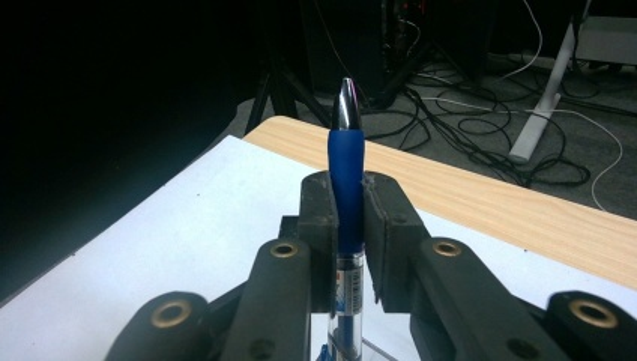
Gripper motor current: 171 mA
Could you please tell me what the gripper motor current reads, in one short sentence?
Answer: The gripper motor current reads 171 mA.
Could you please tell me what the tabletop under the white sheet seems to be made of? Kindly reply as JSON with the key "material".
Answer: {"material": "wood or wood-effect board"}
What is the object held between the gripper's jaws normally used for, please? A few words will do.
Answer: Writing or drawing
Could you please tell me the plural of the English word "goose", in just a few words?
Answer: The plural is "geese"
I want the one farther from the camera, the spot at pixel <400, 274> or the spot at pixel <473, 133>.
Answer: spot at pixel <473, 133>
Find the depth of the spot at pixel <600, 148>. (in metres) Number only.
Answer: 1.22
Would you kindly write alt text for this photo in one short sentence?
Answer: A dark robotic gripper holds a blue pen upright near a table partly covered in white.
